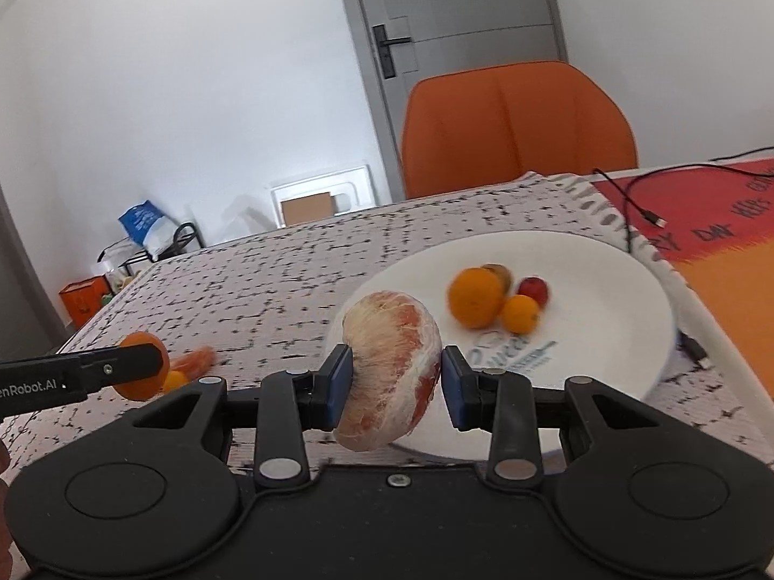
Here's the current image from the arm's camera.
Which of the orange-red mat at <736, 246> and the white plate is at the front, depth-wise? Answer: white plate
Estimate the smaller orange fruit at <520, 313>'s real width, not how big it looks in the image. Give it in centimeters. Just the number. Answer: 2.5
Find the distance between the small red fruit at <532, 289> and the camera. Give it in centimeters. Just the number. Answer: 25.8
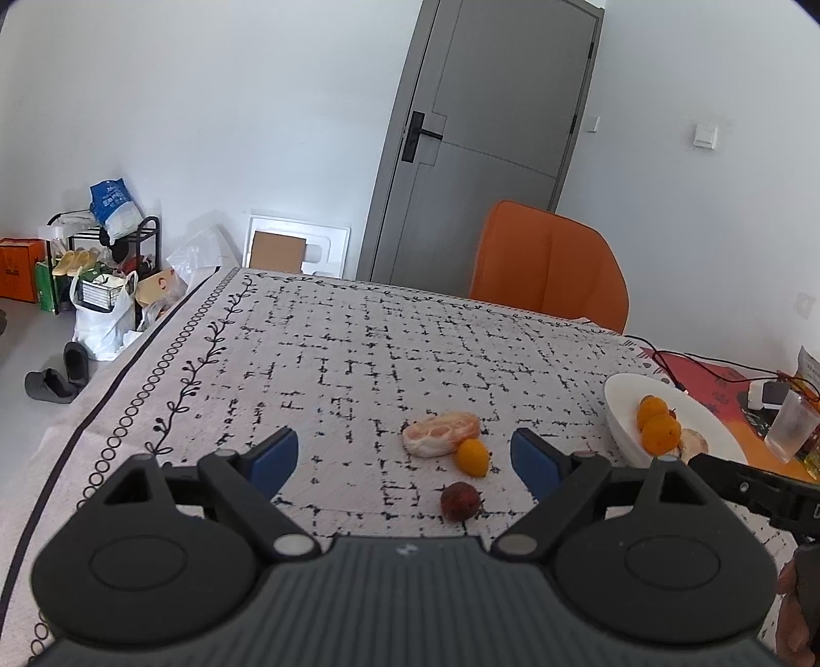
Which of the pomelo segment and the grey door is at the front, depth-wise? Answer: pomelo segment
Find the distance between the dark red lychee and the camera. Give it in centimeters. Just the number. Answer: 21.7
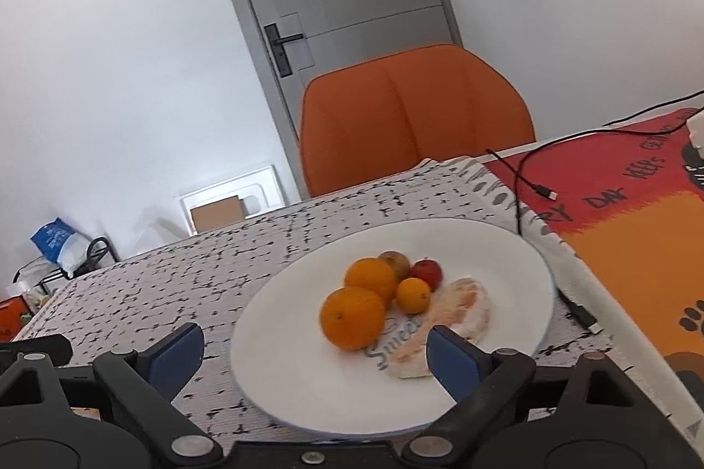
Find the distance between the small orange fruit at <413, 294> and the camera. Give it in centimeters. Just the number. Answer: 26.2
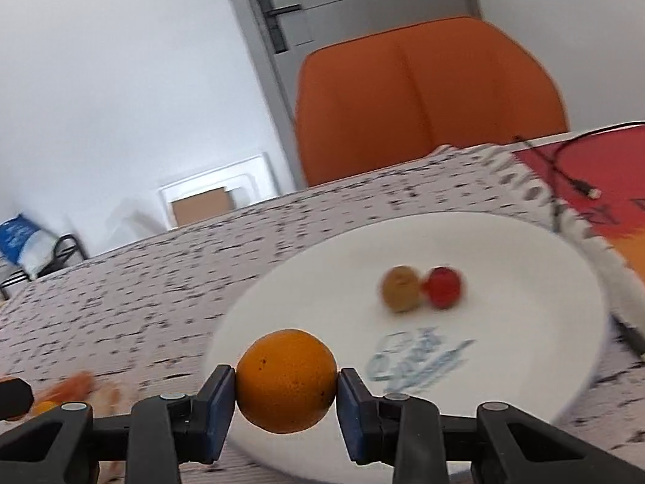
Find the distance between the larger orange and the camera. Give it in centimeters. Just the number. Answer: 11.8
